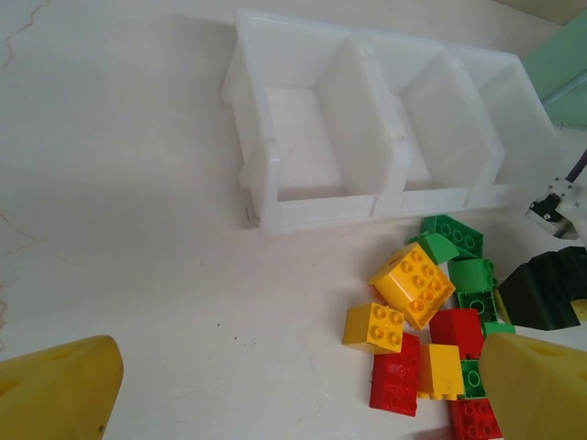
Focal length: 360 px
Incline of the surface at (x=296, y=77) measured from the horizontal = 87 deg
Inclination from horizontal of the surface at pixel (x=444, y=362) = 1 deg
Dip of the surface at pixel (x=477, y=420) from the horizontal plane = 2 deg
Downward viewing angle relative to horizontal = 59 deg
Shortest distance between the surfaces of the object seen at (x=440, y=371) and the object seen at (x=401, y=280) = 3.3 centimetres
